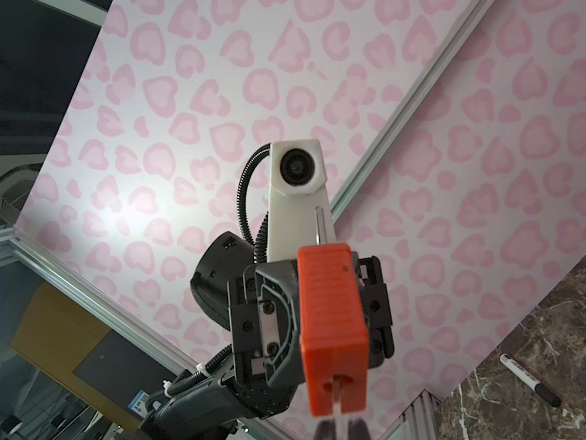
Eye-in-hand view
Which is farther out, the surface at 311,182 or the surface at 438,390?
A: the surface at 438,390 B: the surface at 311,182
A
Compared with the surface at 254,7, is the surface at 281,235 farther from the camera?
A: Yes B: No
B
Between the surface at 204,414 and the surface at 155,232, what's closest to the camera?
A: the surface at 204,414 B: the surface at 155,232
A
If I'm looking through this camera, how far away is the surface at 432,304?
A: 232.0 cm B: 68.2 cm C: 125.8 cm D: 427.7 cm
B
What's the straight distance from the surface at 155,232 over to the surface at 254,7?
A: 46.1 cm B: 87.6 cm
A
